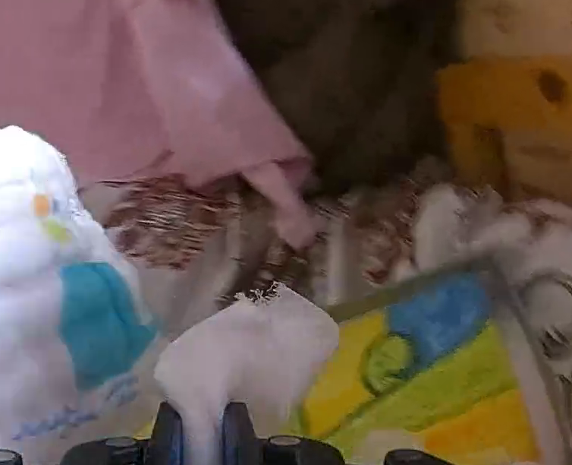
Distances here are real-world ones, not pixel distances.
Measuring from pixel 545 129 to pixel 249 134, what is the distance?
307mm

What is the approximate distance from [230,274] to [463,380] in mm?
265

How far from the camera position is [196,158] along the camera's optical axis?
0.611 metres

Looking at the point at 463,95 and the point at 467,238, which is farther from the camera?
the point at 463,95

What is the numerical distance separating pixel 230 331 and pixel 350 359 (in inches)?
8.55

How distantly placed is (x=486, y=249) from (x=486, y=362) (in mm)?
73

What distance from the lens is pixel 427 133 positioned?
0.553 m

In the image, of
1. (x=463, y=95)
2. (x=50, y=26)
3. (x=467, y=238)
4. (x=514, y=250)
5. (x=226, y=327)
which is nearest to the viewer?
(x=226, y=327)

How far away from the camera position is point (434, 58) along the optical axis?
20.51 inches

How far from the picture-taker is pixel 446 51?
51.3 centimetres

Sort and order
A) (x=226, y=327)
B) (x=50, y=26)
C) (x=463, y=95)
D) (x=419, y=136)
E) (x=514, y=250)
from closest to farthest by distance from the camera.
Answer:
1. (x=226, y=327)
2. (x=514, y=250)
3. (x=463, y=95)
4. (x=419, y=136)
5. (x=50, y=26)

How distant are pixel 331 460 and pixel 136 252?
0.457 meters

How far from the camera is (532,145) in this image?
429 millimetres

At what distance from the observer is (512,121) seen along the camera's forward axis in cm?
43.8

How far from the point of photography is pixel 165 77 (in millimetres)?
603

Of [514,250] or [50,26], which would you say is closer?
[514,250]

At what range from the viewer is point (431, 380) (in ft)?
1.009

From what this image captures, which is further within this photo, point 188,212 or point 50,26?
point 50,26

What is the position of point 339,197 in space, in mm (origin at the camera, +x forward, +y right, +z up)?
(592, 57, 37)

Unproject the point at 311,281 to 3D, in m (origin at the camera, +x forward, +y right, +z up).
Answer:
(0.514, 0.023, -0.044)

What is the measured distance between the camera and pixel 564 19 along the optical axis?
0.368 metres

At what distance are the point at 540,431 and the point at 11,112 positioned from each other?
840 mm

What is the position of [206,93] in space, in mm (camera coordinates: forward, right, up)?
(589, -82, 149)
